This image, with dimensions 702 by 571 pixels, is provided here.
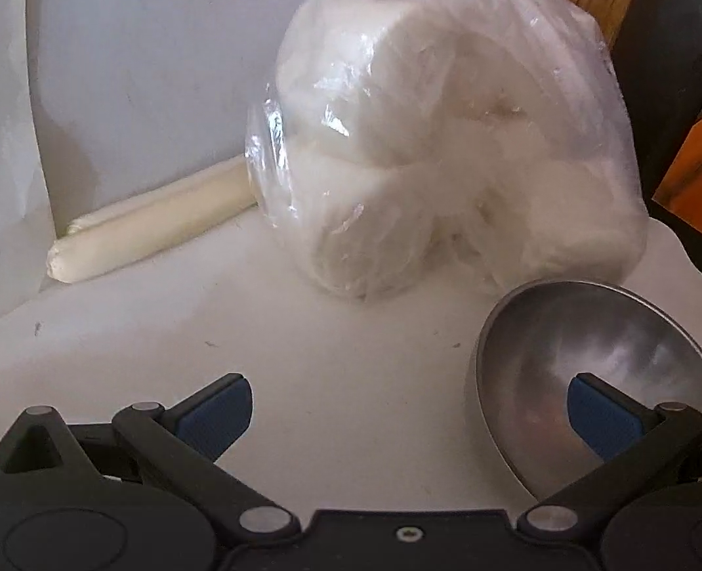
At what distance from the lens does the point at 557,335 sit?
200mm

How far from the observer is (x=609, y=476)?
0.066 metres

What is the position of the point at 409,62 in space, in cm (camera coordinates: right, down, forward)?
(2.0, -8.2, 16.7)

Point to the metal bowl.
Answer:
(595, 366)

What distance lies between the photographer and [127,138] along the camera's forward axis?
0.222 m

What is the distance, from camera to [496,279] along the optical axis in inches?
9.93

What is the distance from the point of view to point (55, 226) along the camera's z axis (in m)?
0.212

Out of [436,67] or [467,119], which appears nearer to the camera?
[436,67]

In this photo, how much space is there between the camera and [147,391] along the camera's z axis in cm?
19.4

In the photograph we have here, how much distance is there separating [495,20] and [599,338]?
146 millimetres

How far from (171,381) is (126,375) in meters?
0.021

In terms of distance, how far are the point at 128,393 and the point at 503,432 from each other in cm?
15.1

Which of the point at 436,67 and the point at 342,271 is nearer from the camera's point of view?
the point at 436,67

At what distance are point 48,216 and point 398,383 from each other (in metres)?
0.185

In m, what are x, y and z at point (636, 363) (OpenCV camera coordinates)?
(0.131, 0.038, 0.198)

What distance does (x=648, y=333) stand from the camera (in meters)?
0.198

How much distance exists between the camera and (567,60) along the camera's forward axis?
0.570ft

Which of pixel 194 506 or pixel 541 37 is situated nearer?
pixel 194 506
